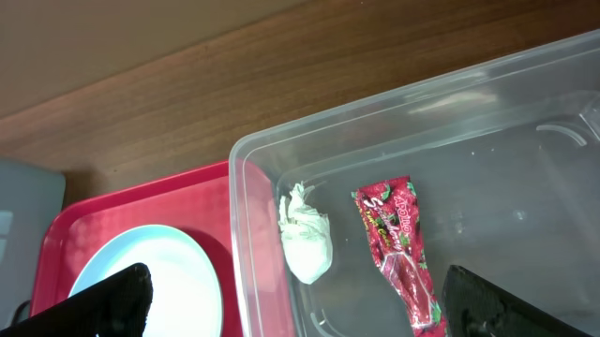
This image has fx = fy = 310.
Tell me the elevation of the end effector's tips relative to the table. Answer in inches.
8.1
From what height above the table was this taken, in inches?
11.9
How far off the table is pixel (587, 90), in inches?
1.1
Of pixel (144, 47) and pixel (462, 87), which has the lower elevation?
pixel (144, 47)
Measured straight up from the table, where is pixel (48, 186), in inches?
0.8
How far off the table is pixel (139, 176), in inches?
0.0
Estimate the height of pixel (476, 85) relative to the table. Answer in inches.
3.6
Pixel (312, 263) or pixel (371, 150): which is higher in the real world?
pixel (312, 263)
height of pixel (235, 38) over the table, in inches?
0.0
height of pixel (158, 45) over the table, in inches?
0.7
